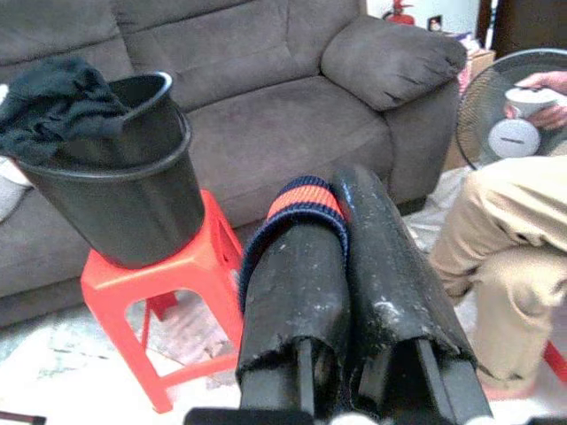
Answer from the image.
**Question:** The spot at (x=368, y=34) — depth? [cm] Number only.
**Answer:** 112

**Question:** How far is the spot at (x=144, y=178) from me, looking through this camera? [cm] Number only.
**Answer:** 56

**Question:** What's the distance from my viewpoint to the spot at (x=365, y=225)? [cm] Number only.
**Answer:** 6

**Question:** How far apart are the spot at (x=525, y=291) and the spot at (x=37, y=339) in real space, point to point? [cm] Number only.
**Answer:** 138

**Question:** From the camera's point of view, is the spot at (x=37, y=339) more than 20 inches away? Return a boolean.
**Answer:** true

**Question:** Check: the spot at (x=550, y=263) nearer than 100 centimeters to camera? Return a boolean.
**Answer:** true

